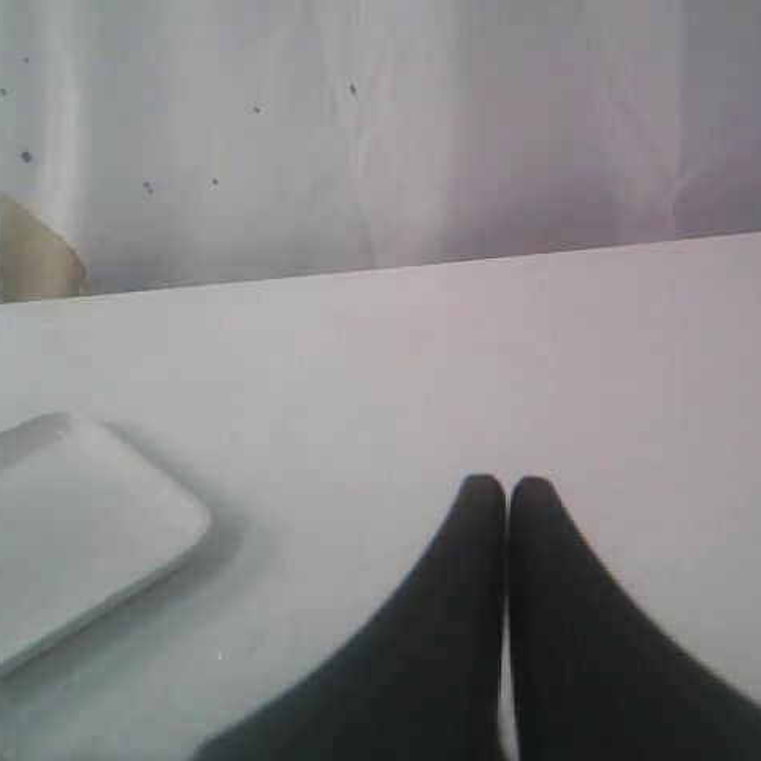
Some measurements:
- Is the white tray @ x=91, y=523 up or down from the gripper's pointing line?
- down
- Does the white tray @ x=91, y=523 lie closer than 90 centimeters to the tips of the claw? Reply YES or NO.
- YES
